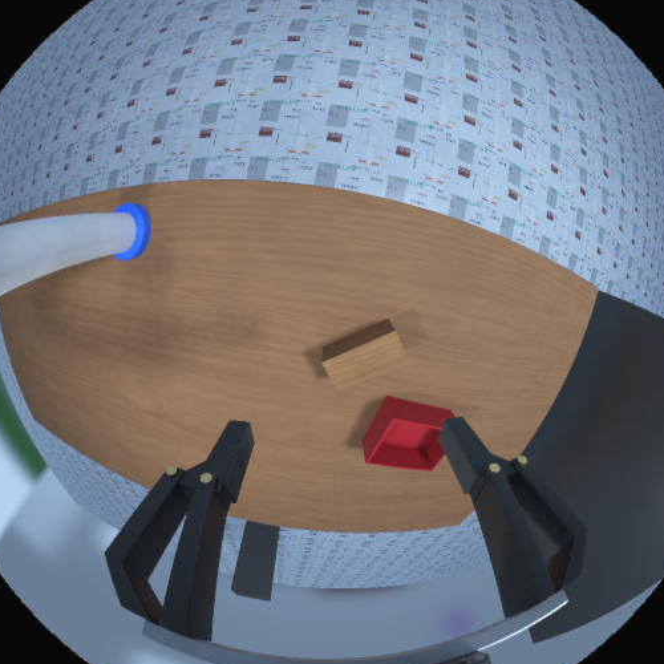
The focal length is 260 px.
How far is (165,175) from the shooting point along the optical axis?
2.537 ft

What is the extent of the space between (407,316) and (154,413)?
513 mm

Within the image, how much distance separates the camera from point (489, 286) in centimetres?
32.9

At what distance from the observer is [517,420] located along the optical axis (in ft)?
1.413

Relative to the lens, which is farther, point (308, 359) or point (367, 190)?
point (367, 190)

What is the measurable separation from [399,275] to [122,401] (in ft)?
1.969

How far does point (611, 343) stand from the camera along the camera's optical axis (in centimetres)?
35.0

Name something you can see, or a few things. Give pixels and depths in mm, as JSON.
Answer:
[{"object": "bin", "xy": [405, 437], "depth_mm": 428}, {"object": "block", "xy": [363, 355], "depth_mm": 316}]

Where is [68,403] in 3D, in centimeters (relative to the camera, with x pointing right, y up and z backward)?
(-76.3, -20.4, -43.5)

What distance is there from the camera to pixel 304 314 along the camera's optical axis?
346mm

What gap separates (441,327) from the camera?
0.353 meters

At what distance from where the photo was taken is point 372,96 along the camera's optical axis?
67.7 cm

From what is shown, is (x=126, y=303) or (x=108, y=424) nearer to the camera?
(x=126, y=303)

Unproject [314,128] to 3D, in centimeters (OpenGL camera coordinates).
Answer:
(-6.7, 75.4, -73.5)

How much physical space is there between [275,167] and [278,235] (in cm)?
69.8

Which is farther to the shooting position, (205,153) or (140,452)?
(205,153)

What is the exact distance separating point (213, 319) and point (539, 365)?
58.8cm

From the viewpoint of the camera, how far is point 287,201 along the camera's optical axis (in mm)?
291
